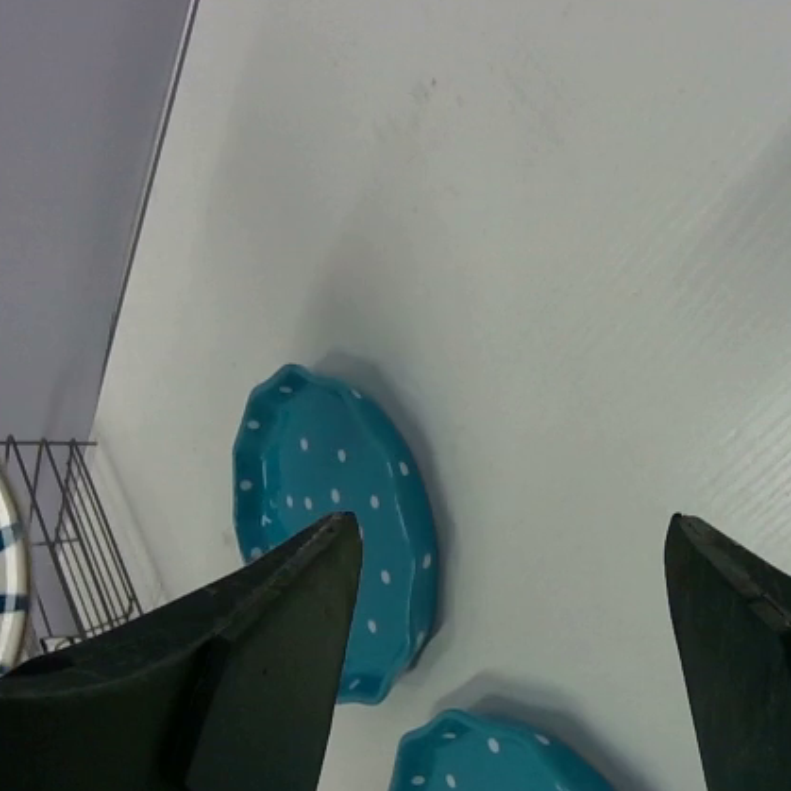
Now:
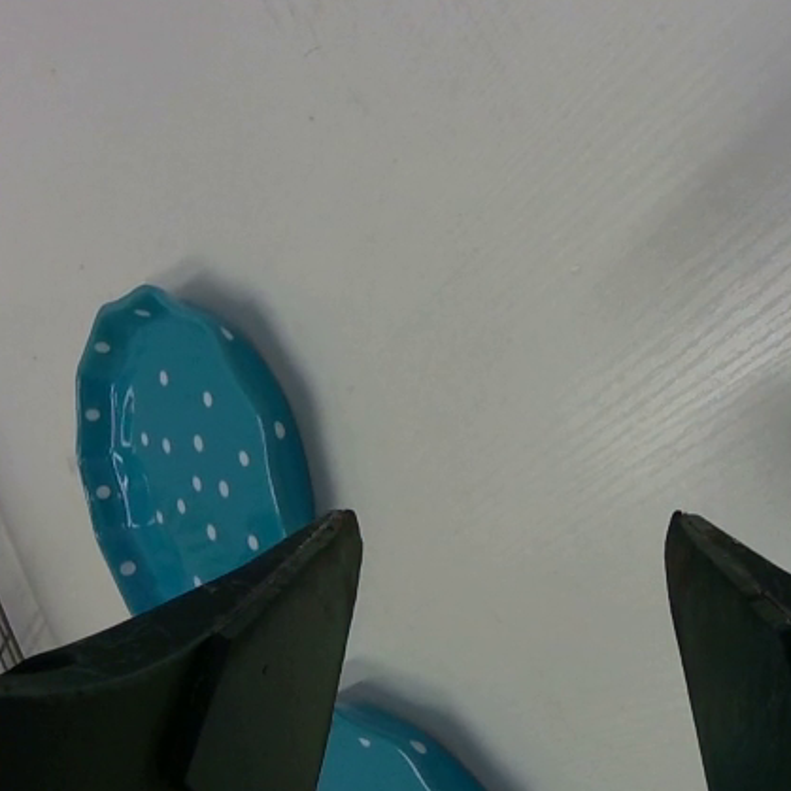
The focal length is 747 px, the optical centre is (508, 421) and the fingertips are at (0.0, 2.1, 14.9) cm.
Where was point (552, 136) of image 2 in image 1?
[606, 189]
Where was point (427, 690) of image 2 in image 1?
[546, 690]
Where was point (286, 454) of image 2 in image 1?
[410, 489]
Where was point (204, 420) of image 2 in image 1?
[340, 474]
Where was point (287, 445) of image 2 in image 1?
[410, 481]
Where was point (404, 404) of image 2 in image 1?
[508, 432]
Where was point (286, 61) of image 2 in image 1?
[392, 169]
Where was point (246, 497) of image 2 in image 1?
[378, 535]
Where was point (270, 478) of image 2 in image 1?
[400, 513]
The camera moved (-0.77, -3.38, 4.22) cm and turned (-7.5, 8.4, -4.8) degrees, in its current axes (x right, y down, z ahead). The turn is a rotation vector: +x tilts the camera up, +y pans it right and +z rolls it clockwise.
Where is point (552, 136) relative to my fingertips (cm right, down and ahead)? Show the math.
Same point in image 1: (606, 189)
Lens distortion: small
Without the rotation = (606, 189) rotated by (7.5, -8.4, 4.8) degrees = (522, 85)
Parallax in y = 85 - 136 = -51 px
Pixels from centre = 85 - 421 = -336 px
Depth = (focal length * move down - pixels from centre * move ahead) / parallax = (747 * (-3.38) - (-336) * 4.22) / (-51) = (-2524.86 - (-1417.92)) / (-51) = -1106.94 / (-51) = 21.7 cm
Right of the camera = (x - centre x) * depth / focal length = (552 - 508) * 21.7 / 747 = 1.3 cm
Down from the camera = (y - centre y) * depth / focal length = (136 - 421) * 21.7 / 747 = -8.3 cm
From the fingertips = (right, down, depth) - fingertips = (1.3, -8.3, 21.7) - (0.0, 2.1, 14.9) = (1.3, -10.4, 6.8) cm
Is that point where the fingertips would close? no
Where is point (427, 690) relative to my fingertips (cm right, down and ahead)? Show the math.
Same point in image 1: (546, 690)
Lens distortion: small
Without the rotation = (546, 690) rotated by (7.5, -8.4, 4.8) degrees = (419, 583)
Parallax in y = 583 - 690 = -107 px
Pixels from centre = 583 - 421 = 162 px
Depth = (focal length * move down - pixels from centre * move ahead) / parallax = (747 * (-3.38) - 162 * 4.22) / (-107) = (-2524.86 - 683.64) / (-107) = -3208.5 / (-107) = 30.0 cm
Right of the camera = (x - centre x) * depth / focal length = (427 - 508) * 30.0 / 747 = -3.3 cm
Down from the camera = (y - centre y) * depth / focal length = (690 - 421) * 30.0 / 747 = 10.8 cm
From the fingertips = (right, down, depth) - fingertips = (-3.3, 10.8, 30.0) - (0.0, 2.1, 14.9) = (-3.3, 8.7, 15.1) cm
Is that point where the fingertips would close? no
